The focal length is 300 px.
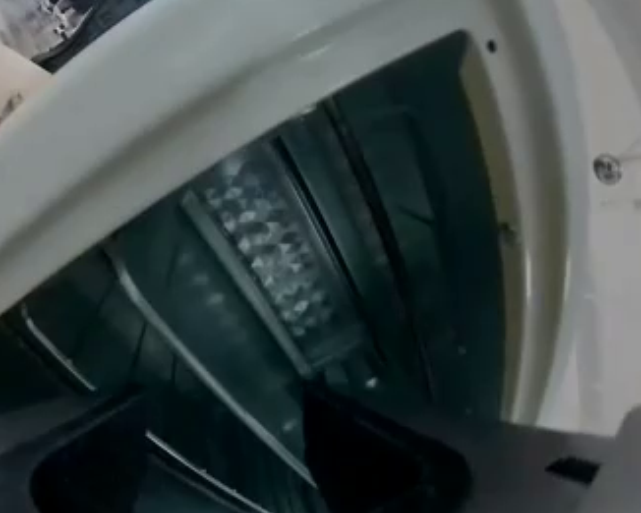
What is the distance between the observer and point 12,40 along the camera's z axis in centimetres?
113.6

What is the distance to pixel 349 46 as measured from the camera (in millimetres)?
44

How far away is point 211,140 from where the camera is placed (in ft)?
0.141

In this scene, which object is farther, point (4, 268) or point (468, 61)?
point (468, 61)

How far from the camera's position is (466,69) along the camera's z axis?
63mm

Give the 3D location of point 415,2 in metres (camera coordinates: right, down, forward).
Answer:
(0.020, -0.043, 0.044)

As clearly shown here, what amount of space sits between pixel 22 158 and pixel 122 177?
1.7cm

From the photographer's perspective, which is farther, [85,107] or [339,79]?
[339,79]

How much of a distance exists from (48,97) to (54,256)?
3.0 cm

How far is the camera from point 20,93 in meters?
0.214

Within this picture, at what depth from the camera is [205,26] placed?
32mm

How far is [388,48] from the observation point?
0.049 m

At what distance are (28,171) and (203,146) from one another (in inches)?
1.14

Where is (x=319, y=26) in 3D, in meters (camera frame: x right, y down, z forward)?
(0.002, -0.034, 0.039)

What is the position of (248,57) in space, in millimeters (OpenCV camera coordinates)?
(-9, -28, 36)

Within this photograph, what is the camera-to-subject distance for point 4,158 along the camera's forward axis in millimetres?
27

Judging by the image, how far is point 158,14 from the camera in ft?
0.095

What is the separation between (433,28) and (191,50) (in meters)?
0.047

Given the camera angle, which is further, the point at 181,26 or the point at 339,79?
the point at 339,79
